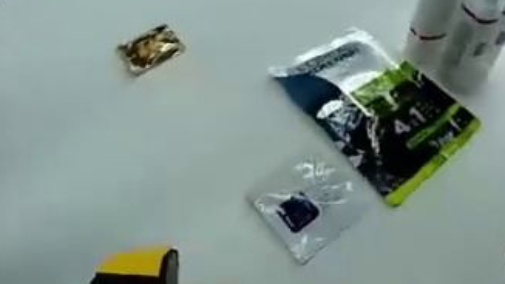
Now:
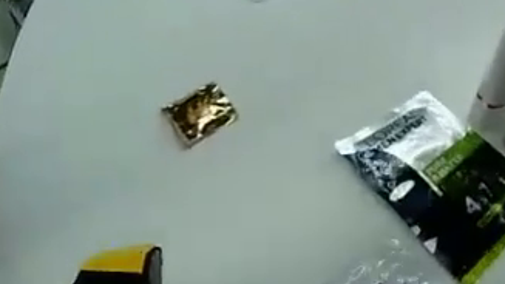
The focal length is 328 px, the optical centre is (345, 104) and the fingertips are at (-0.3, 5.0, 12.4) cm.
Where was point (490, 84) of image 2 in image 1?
[420, 16]
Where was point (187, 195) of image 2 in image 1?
[131, 117]
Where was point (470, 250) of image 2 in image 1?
[398, 169]
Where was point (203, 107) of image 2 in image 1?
[154, 43]
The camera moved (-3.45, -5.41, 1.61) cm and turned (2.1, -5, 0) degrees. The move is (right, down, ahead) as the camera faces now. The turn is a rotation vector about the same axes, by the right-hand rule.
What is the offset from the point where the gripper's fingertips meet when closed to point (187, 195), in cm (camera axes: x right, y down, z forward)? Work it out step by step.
Same point in image 1: (131, 117)
Lens distortion: too large to triangulate
Estimated depth ≈ 23.7 cm
Right of the camera ≈ -12.9 cm
Down from the camera ≈ 7.4 cm
Offset = (right, down, depth) - fingertips = (-12.9, 7.4, 23.7) - (-0.3, 5.0, 12.4) = (-12.6, 2.4, 11.3) cm
Between the fingers? no
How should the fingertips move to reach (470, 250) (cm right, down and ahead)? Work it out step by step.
Same point in image 1: (398, 169)
Lens distortion: too large to triangulate
Estimated depth ≈ 21.7 cm
Right of the camera ≈ 9.4 cm
Down from the camera ≈ 11.0 cm
Offset = (right, down, depth) - fingertips = (9.4, 11.0, 21.7) - (-0.3, 5.0, 12.4) = (9.7, 6.0, 9.3) cm
Between the fingers? no
